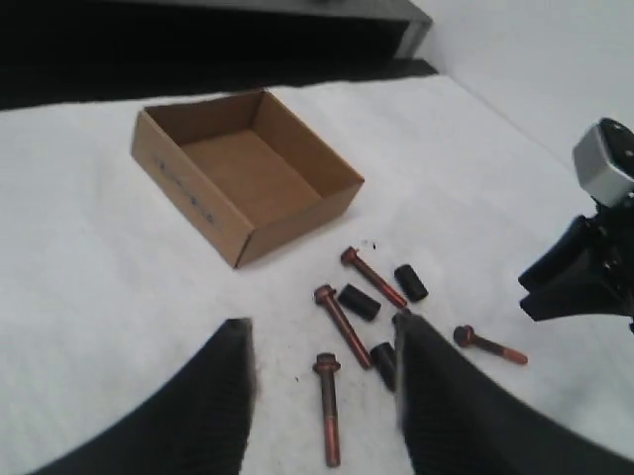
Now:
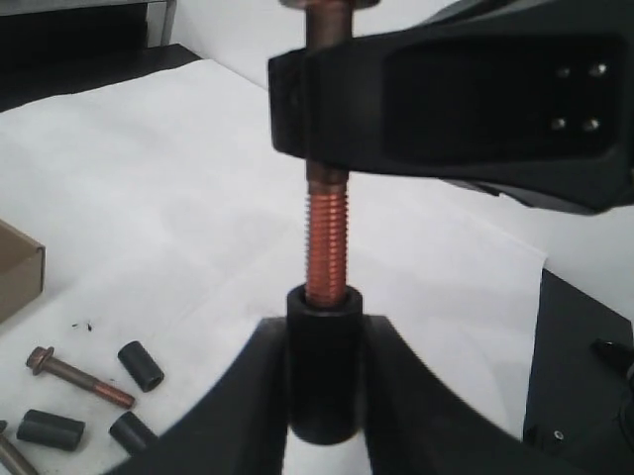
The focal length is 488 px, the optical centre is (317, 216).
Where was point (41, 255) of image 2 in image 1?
[358, 185]
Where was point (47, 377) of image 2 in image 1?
[351, 269]
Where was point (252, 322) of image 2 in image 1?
[484, 284]
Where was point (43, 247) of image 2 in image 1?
[362, 180]
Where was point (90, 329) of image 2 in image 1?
[374, 247]
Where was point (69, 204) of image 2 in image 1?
[355, 160]
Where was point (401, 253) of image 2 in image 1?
hidden
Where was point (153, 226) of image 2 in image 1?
[410, 192]
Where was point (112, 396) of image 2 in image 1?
[393, 296]
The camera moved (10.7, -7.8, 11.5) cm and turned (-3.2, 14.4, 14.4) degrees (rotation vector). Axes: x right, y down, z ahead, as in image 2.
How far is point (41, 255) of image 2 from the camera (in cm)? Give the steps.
In image 1: (358, 185)
Lens distortion: small
Without the rotation = (358, 185) rotated by (3.2, -14.4, -14.4) degrees = (223, 163)
Parallax in x = 223 - 41 = 182 px
Pixels from centre = 223 - 317 = -94 px
Depth = (focal length * move right - pixels from centre * move ahead) / parallax = (488 * 10.7 - (-94) * 11.5) / 182 = (5221.6 - (-1081)) / 182 = 6302.6 / 182 = 34.6 cm
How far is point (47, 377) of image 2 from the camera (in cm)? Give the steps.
In image 1: (351, 269)
Lens distortion: small
Without the rotation = (351, 269) rotated by (3.2, -14.4, -14.4) degrees = (238, 247)
Parallax in x = 238 - 47 = 191 px
Pixels from centre = 238 - 317 = -79 px
Depth = (focal length * move right - pixels from centre * move ahead) / parallax = (488 * 10.7 - (-79) * 11.5) / 191 = (5221.6 - (-908.5)) / 191 = 6130.1 / 191 = 32.1 cm
